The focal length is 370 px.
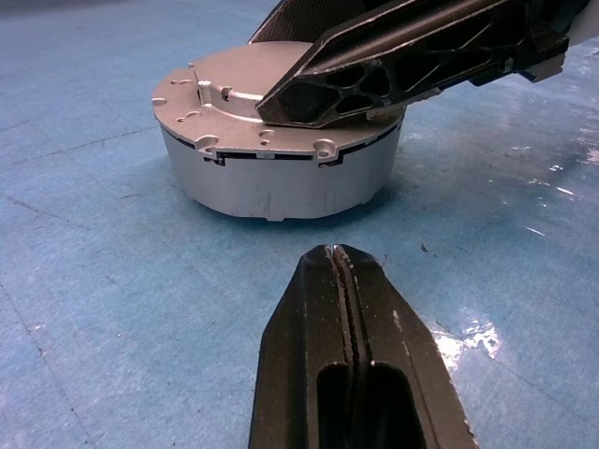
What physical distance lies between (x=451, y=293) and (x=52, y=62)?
1.039 feet

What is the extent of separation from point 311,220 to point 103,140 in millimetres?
121

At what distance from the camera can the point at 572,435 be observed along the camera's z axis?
83mm

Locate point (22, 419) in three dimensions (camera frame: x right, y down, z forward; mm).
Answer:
(-65, 45, 86)

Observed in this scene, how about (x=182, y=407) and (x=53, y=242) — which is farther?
(x=53, y=242)

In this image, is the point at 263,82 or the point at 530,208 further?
the point at 530,208

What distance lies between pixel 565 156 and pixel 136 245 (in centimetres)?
19.3

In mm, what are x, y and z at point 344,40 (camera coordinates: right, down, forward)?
(12, -49, 96)

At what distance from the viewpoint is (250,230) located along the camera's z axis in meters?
0.14

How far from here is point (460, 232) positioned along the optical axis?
134mm

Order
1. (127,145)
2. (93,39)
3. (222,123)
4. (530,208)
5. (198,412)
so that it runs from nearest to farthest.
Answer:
(198,412) < (222,123) < (530,208) < (127,145) < (93,39)

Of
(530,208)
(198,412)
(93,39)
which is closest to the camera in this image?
(198,412)

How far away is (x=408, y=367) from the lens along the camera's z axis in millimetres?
58

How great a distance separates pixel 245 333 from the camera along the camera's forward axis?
103mm

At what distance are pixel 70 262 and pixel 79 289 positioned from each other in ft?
0.05

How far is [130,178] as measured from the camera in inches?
6.33

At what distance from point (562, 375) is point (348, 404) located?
69 millimetres

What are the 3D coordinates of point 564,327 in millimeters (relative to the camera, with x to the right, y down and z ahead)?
(76, 29, 104)

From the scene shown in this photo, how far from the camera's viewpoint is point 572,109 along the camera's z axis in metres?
0.21

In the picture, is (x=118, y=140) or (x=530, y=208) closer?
(x=530, y=208)

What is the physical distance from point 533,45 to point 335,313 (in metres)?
0.09

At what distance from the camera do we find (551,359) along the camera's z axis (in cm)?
9.7

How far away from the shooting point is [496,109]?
21.0 cm
